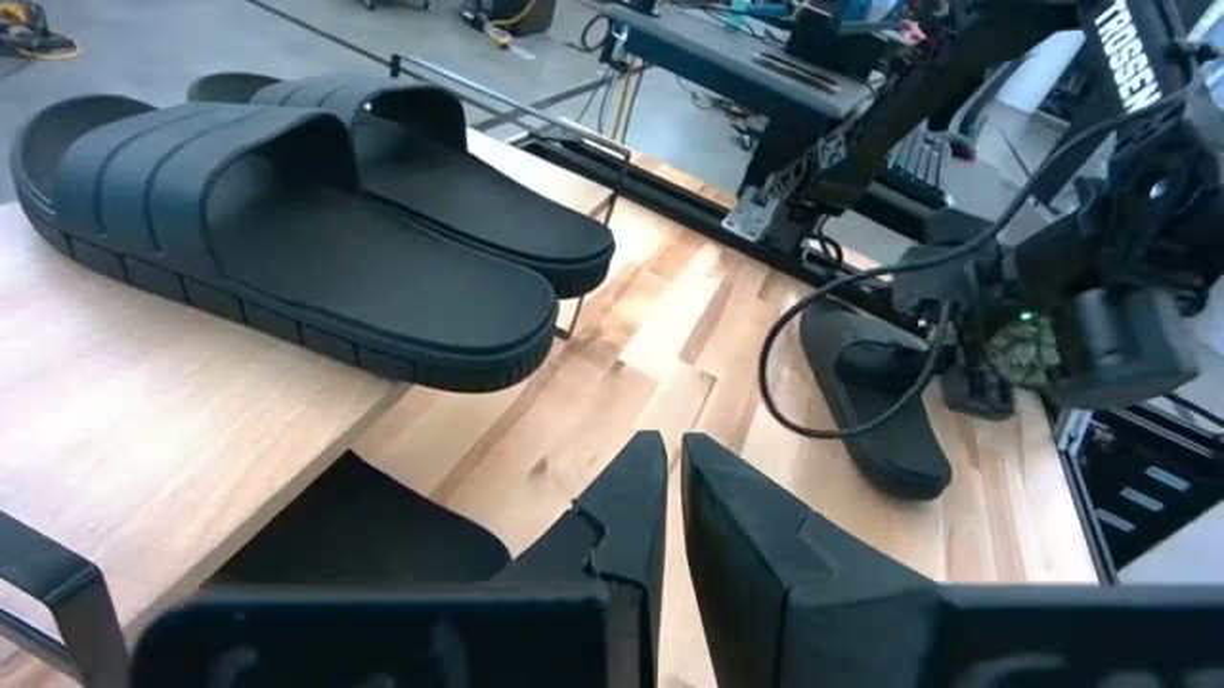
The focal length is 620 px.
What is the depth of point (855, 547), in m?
0.065
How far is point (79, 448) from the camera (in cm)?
19.7
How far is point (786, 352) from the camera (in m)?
0.592
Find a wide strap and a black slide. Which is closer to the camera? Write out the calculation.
Wide strap: at (142, 169), depth ≈ 23.7 cm
Black slide: at (427, 178), depth ≈ 36.3 cm
Depths: 23.7 < 36.3
Closer: wide strap
